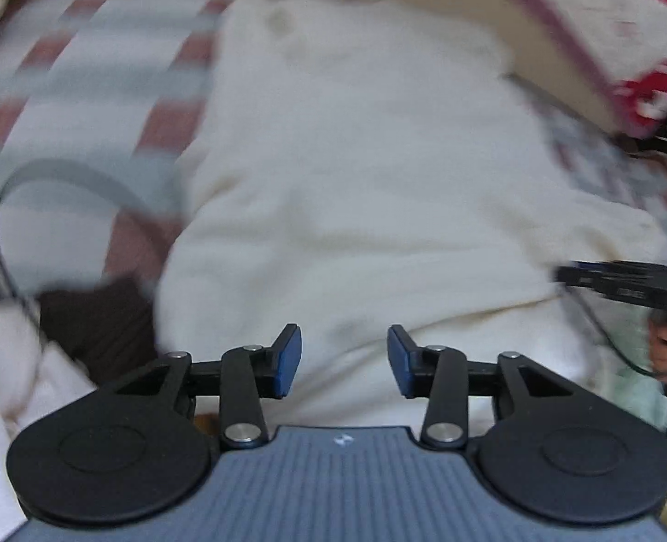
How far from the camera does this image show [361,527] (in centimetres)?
4.2

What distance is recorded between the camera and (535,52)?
470 mm

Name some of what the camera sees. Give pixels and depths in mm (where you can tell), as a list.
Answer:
- checked cover [84,83]: 263 mm
- grey cable [74,179]
- cream fleece garment [360,174]: 314 mm
- patterned pillow [613,28]

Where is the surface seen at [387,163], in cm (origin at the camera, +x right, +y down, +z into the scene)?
(5.4, -10.7, 33.2)

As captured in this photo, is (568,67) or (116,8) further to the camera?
(568,67)

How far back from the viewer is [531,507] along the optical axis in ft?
0.13

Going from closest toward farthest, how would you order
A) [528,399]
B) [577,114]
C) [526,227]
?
[528,399] < [526,227] < [577,114]

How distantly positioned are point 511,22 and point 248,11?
43.4 centimetres

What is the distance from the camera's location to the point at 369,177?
31.6 cm

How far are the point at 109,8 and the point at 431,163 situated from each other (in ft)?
1.69

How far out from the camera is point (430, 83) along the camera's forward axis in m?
0.41

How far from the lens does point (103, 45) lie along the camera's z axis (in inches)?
11.35

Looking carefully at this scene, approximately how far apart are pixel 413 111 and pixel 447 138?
53 mm

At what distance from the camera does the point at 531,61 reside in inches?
19.44

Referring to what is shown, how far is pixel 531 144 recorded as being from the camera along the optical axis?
45.4 cm

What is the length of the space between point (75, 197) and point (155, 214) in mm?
80

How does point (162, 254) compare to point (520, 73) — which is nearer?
point (162, 254)

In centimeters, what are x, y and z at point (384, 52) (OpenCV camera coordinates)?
(6.9, -29.8, 40.1)
